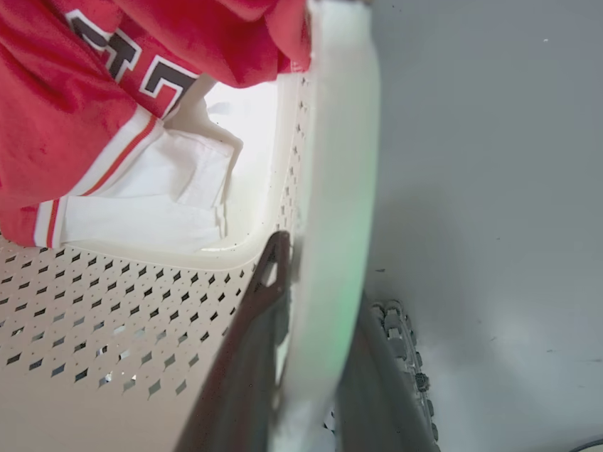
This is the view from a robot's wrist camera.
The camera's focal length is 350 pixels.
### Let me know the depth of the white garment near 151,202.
23.8 centimeters

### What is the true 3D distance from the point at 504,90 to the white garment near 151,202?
35.1 centimeters

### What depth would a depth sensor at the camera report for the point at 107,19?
16.3 centimeters

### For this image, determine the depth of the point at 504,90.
35.2 centimeters

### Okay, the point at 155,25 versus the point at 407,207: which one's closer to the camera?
the point at 155,25

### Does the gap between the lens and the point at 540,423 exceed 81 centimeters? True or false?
false

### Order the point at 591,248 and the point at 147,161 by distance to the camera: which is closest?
the point at 147,161

